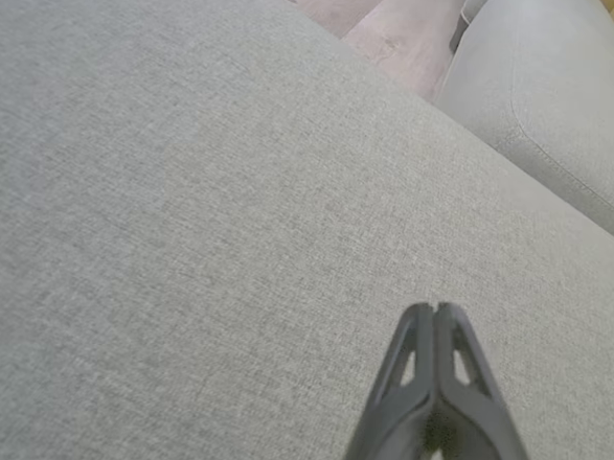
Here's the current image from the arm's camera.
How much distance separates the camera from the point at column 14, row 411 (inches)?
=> about 5.8in
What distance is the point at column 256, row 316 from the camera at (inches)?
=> about 7.5in
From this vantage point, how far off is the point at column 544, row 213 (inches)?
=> about 14.1in
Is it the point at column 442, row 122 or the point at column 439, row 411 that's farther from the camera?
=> the point at column 442, row 122
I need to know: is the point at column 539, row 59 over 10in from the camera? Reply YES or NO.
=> YES
